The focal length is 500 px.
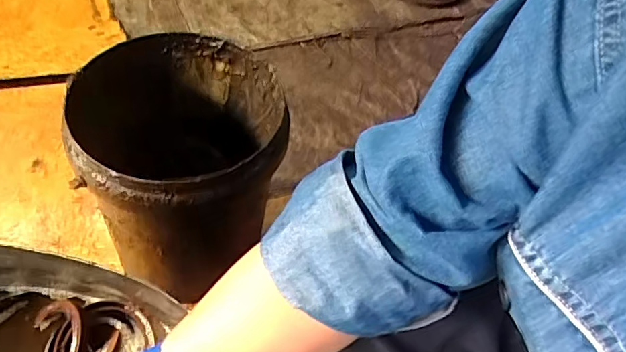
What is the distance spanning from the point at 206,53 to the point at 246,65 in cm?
6.5

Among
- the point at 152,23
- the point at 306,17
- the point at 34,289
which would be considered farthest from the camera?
the point at 306,17

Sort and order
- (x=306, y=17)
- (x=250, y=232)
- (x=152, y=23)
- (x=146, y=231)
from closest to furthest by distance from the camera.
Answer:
(x=146, y=231)
(x=250, y=232)
(x=152, y=23)
(x=306, y=17)

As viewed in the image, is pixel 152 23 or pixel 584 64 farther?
pixel 152 23

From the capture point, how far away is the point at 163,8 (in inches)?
42.74

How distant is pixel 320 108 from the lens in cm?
105.7

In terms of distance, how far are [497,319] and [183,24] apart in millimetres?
886

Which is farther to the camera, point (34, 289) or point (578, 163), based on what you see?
point (34, 289)

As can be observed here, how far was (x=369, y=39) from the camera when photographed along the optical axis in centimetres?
122.6

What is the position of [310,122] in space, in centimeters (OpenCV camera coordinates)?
(-0.7, -11.2, 102.7)

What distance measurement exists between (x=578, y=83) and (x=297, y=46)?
94.3 centimetres

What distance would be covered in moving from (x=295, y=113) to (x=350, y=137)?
0.429 ft

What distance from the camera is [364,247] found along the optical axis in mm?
291

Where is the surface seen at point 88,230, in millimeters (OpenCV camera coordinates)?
(-388, 95, 832)

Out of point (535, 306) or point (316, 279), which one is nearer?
point (535, 306)

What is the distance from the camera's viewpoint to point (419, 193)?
0.898ft

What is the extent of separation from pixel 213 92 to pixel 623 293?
0.62m

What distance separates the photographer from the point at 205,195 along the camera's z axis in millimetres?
563

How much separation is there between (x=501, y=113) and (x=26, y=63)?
3.363 ft

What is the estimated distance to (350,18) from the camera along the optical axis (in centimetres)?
125.3

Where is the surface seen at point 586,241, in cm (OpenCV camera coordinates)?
(12.4, 2.9, 24.2)

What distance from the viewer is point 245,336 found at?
31.0 centimetres

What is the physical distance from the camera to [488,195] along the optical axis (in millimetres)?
261
